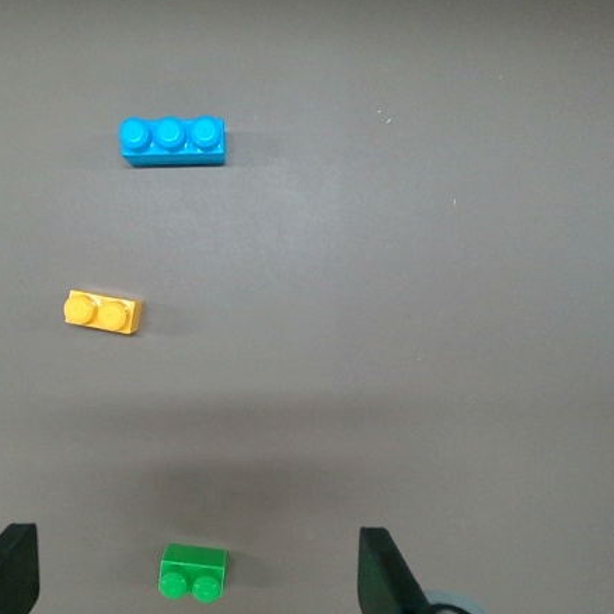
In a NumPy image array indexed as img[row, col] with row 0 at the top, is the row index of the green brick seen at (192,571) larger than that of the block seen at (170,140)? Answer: yes
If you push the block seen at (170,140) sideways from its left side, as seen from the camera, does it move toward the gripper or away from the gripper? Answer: toward the gripper
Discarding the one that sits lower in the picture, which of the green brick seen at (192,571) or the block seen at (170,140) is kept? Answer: the block
